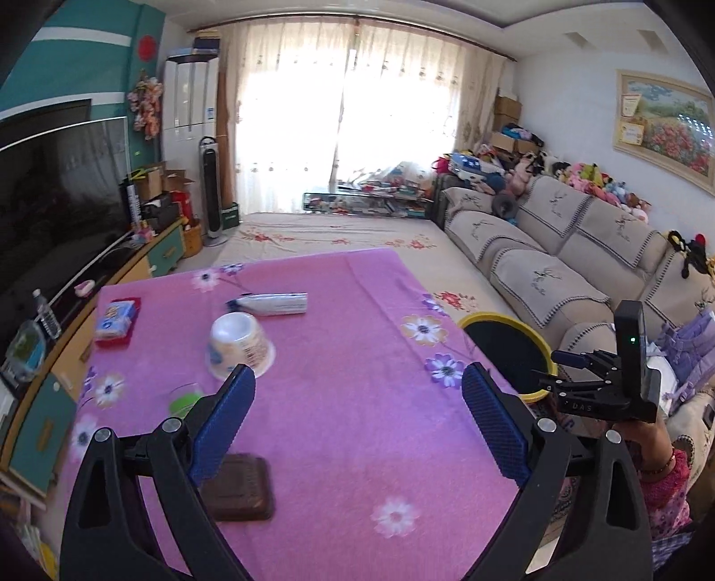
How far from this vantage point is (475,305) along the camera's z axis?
1.42 metres

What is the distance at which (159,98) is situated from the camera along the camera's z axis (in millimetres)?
1373

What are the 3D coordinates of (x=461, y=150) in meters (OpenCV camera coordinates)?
(1.169, -1.585, 2.557)

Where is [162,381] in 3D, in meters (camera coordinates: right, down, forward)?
(-0.248, 0.111, 0.279)

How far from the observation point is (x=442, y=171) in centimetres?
248.7

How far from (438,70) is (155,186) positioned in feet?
9.18

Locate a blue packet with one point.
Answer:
[117, 318]

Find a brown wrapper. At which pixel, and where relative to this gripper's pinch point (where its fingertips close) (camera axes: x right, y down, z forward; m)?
[244,490], offset (-0.093, 0.130, 0.045)

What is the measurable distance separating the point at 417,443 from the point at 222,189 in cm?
268.7

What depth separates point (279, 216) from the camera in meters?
2.38

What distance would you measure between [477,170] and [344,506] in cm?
256.2

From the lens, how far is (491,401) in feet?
0.27

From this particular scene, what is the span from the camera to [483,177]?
211.6 cm

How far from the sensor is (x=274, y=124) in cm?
226.7

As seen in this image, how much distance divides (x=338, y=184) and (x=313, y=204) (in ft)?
1.36

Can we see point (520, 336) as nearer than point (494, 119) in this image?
Yes

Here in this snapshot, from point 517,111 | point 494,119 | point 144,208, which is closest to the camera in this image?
point 144,208

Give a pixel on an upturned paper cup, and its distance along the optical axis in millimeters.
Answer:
(239, 344), 293 millimeters

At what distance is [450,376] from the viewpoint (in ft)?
1.13

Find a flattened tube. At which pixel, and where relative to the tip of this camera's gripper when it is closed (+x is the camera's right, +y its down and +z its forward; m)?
[271,305], offset (-0.126, -0.019, 0.272)

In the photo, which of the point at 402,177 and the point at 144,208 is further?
the point at 402,177
